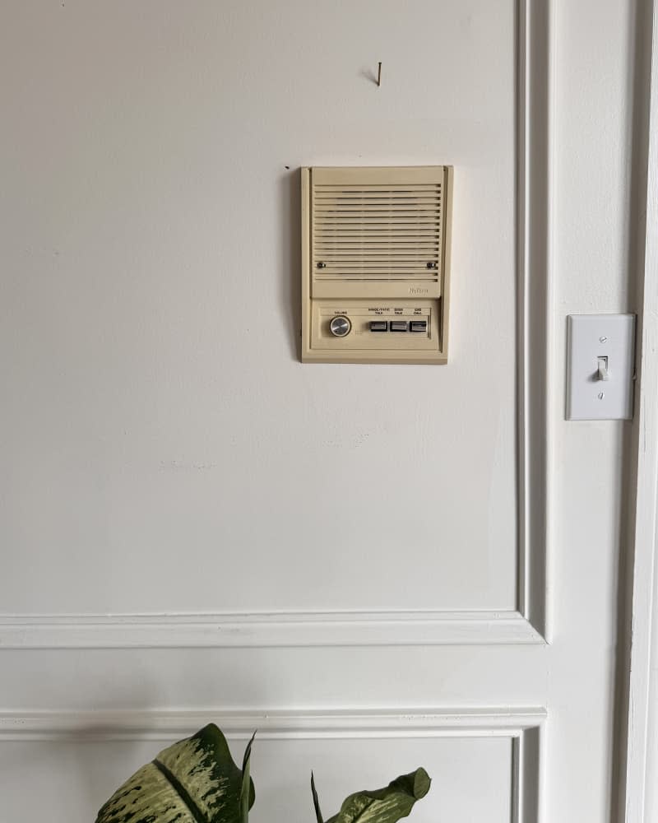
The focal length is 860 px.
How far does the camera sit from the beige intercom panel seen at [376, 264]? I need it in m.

0.930 m

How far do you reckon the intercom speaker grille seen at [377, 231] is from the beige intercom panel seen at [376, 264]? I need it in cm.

3.6 cm

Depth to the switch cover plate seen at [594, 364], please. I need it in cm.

94.1 cm

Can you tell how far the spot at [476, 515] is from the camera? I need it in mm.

970 mm

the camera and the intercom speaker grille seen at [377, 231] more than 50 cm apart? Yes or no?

yes

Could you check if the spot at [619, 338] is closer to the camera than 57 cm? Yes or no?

no

